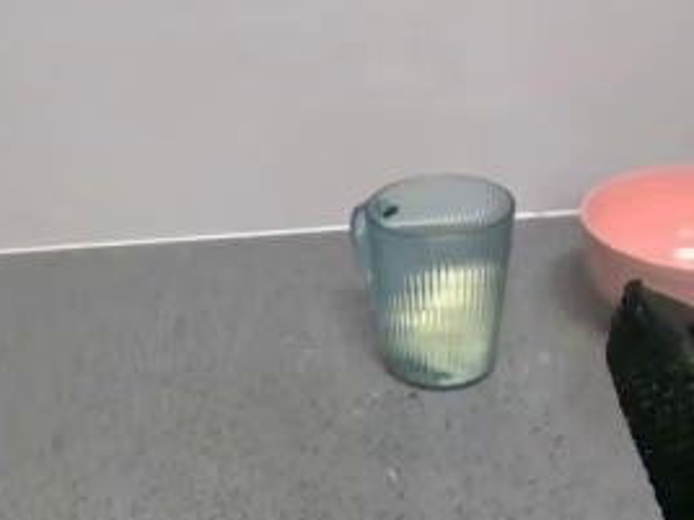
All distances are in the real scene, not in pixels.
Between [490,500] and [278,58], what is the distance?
39.1 cm

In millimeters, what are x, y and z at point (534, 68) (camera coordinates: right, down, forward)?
(139, -144, 679)

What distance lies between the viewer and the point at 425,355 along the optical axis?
498mm

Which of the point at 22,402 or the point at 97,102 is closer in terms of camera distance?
the point at 22,402

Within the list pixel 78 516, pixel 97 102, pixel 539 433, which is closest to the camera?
pixel 78 516

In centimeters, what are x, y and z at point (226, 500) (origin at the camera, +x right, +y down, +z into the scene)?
(-6.5, 13.1, 44.1)

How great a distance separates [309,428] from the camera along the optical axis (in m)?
0.49

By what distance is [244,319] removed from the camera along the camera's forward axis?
60.9cm

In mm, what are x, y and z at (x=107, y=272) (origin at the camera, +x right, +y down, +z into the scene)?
(-203, 10, 690)

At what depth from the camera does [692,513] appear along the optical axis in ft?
0.34

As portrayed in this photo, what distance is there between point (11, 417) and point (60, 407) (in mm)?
33

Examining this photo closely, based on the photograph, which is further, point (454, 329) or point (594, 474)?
point (454, 329)

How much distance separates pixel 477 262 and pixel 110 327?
11.32 inches

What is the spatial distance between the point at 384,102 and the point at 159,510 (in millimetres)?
385

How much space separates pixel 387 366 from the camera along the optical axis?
0.53 metres

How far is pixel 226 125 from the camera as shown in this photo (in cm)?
69.5

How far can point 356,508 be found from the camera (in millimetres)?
434

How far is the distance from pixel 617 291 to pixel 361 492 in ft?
0.67

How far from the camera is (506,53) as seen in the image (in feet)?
2.21

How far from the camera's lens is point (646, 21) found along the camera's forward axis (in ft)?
2.19

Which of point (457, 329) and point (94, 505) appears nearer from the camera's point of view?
point (94, 505)

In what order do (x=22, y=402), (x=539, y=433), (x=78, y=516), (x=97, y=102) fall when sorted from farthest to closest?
(x=97, y=102) → (x=22, y=402) → (x=539, y=433) → (x=78, y=516)

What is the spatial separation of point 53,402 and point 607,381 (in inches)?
13.72
